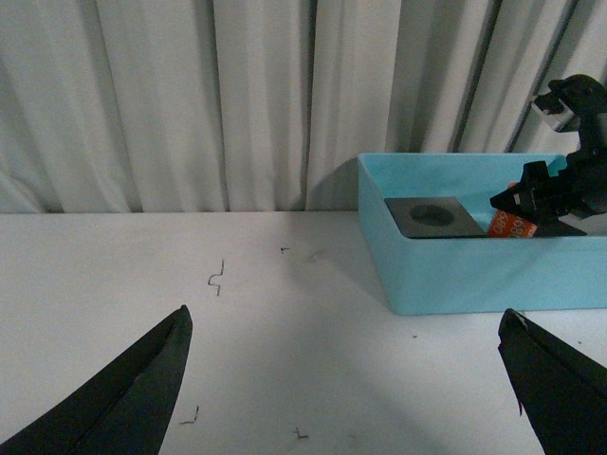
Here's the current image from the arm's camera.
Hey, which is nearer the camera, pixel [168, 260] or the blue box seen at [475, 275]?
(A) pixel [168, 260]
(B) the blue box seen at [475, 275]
(B) the blue box seen at [475, 275]

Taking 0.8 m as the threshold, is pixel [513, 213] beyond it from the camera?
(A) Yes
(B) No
(B) No

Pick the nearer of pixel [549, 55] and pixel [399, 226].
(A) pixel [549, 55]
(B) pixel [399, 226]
(B) pixel [399, 226]

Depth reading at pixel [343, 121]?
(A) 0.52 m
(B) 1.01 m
(A) 0.52 m

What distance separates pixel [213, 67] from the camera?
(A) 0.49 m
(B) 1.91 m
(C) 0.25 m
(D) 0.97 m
(A) 0.49 m

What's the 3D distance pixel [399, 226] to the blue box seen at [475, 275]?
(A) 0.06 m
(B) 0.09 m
(B) 0.09 m

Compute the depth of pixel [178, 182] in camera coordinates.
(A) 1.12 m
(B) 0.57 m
(B) 0.57 m

